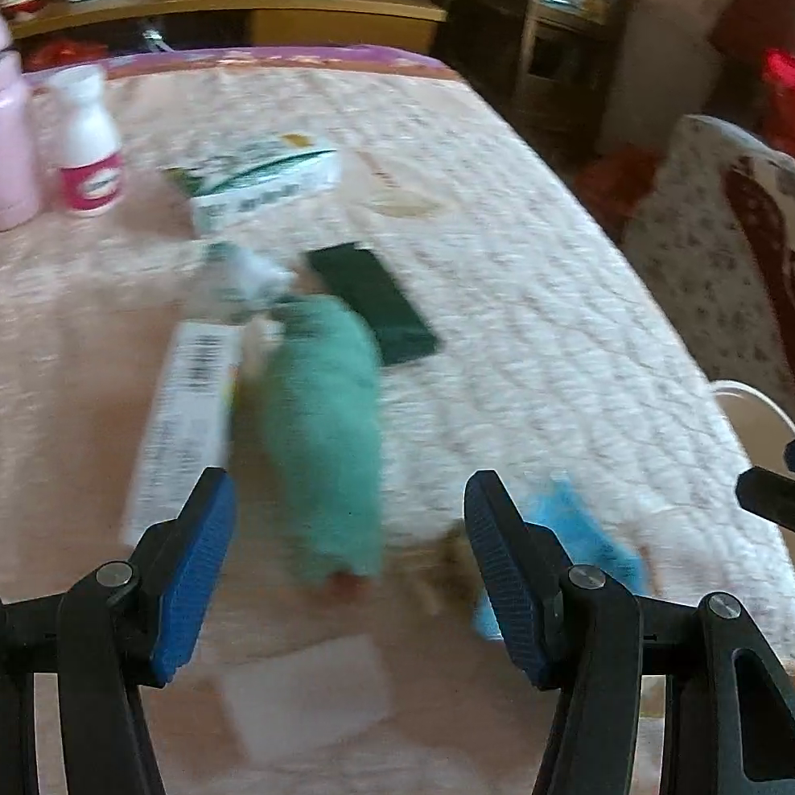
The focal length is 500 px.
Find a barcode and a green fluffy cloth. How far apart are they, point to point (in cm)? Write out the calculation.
Barcode: pixel (205, 350), depth: about 20.1 cm
Green fluffy cloth: pixel (322, 438), depth: about 18.7 cm
Difference in the image plane: about 6.0 cm
Depth difference = 20.1 - 18.7 = 1.4 cm
Total distance = sqrt(difference in the image plane^2 + depth difference^2) = sqrt(6.0^2 + 1.4^2) = 6.2 cm
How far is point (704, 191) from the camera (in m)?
0.72
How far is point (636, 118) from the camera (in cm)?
126.5
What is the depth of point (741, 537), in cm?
22.7
